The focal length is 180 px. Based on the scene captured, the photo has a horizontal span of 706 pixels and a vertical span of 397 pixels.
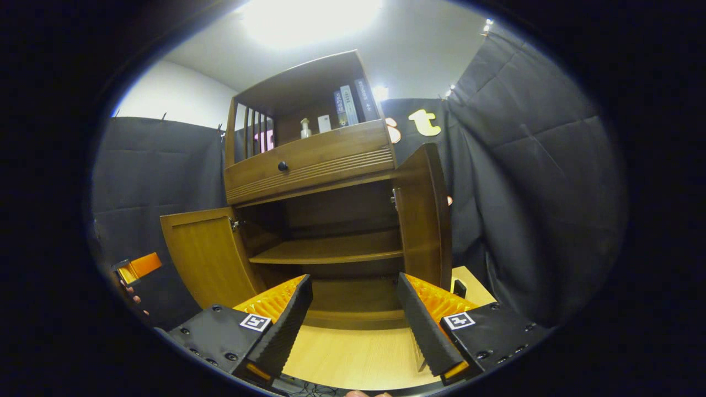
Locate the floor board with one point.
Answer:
[353, 353]

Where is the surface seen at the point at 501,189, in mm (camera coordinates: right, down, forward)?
(811, -80, 718)

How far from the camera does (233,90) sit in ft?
5.068

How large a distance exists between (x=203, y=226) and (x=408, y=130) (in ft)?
4.184

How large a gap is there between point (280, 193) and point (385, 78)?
4.531 feet

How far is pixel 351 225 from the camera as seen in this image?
2.786 feet

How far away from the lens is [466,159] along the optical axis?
3.237ft

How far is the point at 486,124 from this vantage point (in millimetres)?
699

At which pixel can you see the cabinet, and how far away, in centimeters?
[309,166], 44.9 centimeters

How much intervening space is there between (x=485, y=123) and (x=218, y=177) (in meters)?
1.950

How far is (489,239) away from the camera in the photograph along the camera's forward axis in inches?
32.58

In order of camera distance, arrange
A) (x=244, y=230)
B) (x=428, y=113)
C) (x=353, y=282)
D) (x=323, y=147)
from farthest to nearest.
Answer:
(x=428, y=113) → (x=353, y=282) → (x=244, y=230) → (x=323, y=147)

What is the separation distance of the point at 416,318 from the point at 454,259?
1.162m

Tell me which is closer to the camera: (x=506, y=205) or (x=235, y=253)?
(x=235, y=253)

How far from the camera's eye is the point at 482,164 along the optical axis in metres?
0.846

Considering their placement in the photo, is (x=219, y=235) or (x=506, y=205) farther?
(x=506, y=205)

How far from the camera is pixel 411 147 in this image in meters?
1.086

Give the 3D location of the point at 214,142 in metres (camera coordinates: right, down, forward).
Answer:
(-1.246, -0.610, 1.119)

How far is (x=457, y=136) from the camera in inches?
39.58
